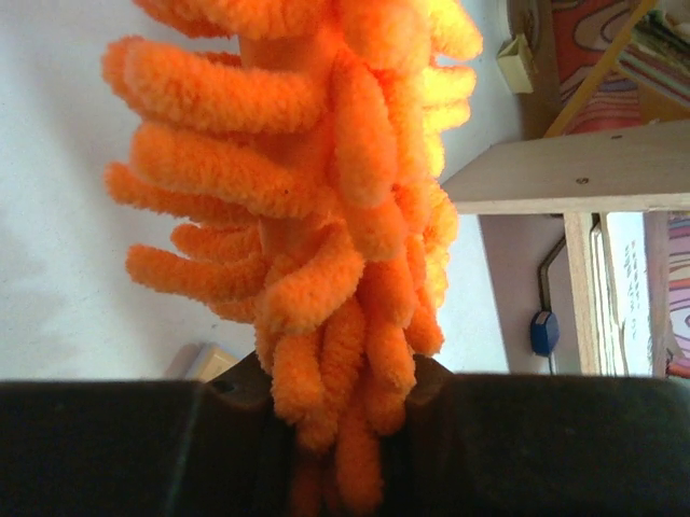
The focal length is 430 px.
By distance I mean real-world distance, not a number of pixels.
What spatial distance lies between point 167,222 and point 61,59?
0.078 m

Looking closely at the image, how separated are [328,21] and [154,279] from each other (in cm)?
5.9

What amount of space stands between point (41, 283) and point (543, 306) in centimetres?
55.3

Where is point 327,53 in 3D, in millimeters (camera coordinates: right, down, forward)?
(-3, -32, 66)

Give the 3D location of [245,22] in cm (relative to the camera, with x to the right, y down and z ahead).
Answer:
(-1.5, -3.5, 6.3)

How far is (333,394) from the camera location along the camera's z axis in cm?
7.1

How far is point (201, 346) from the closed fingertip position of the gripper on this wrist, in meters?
0.107

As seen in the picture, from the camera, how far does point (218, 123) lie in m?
0.063

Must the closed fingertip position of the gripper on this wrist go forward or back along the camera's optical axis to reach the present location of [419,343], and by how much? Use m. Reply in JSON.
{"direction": "back", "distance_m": 0.060}

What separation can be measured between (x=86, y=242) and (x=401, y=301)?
16.2 centimetres

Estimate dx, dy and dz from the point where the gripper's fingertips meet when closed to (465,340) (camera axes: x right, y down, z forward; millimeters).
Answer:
(121, 64, 271)

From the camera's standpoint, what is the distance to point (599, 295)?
0.298 m

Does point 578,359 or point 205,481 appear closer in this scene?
point 205,481

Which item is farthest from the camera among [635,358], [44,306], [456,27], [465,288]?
[465,288]

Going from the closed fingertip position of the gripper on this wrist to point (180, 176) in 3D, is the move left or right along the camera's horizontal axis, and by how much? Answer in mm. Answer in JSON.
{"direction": "left", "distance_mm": 23}

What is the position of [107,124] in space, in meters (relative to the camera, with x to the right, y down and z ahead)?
(-0.104, -0.059, 0.184)

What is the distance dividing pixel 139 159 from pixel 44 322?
0.149m

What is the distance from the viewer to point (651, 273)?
1.199 ft

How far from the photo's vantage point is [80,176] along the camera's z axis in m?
0.178

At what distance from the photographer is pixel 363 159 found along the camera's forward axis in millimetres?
63

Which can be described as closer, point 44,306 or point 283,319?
point 283,319

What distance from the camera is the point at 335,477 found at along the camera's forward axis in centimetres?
7.0

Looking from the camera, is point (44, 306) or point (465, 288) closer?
point (44, 306)

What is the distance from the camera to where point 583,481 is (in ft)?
0.099

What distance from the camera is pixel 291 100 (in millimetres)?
65

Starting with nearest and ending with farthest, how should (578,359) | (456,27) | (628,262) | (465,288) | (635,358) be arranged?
(456,27)
(628,262)
(635,358)
(465,288)
(578,359)
